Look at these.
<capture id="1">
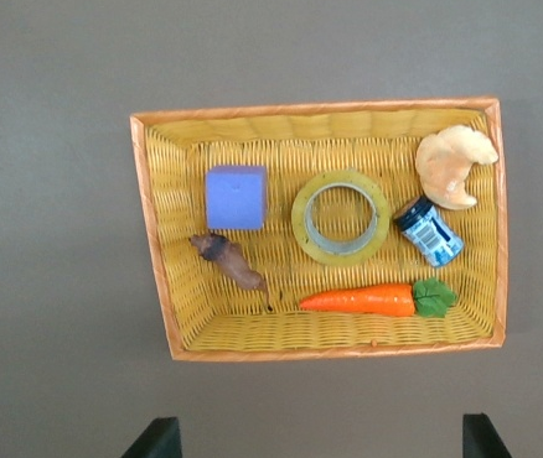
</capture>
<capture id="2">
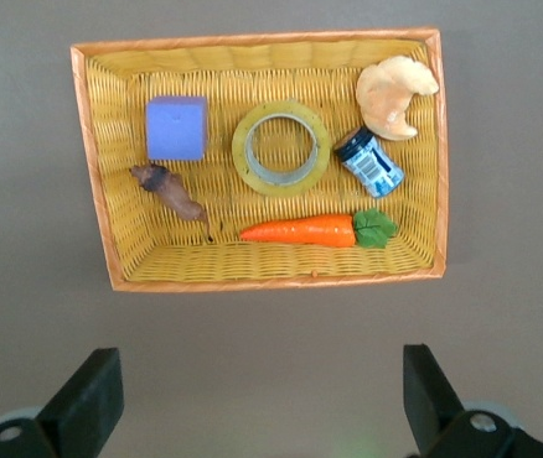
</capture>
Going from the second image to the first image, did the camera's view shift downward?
No
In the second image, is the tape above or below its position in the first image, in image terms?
Above
